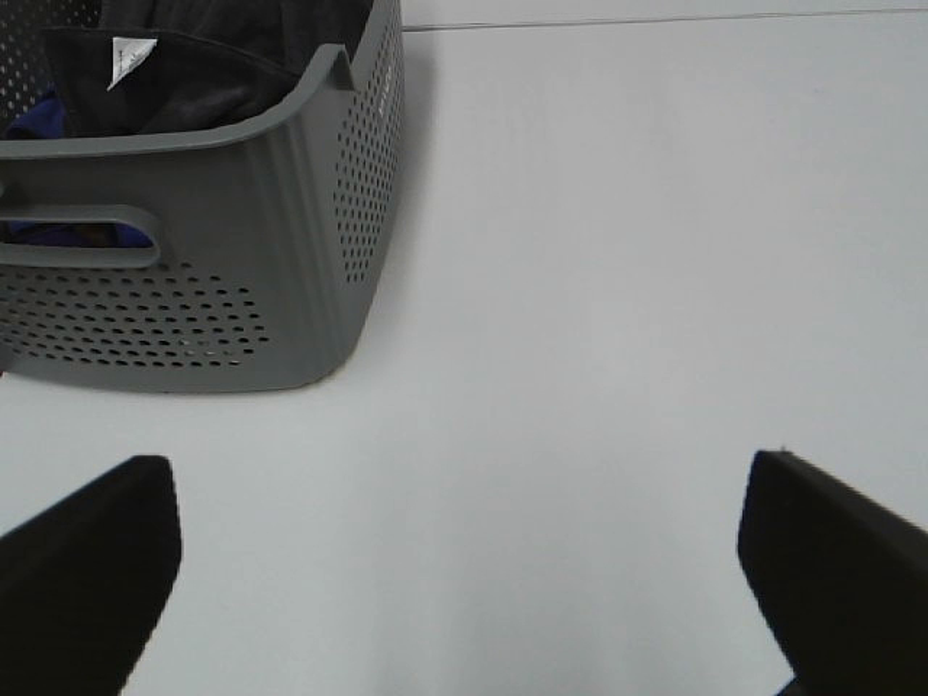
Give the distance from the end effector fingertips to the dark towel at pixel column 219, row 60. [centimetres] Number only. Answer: 39.5
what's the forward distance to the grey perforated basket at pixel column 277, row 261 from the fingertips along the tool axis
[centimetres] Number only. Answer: 22.3
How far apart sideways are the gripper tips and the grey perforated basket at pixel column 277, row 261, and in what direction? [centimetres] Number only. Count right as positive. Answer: -8.3
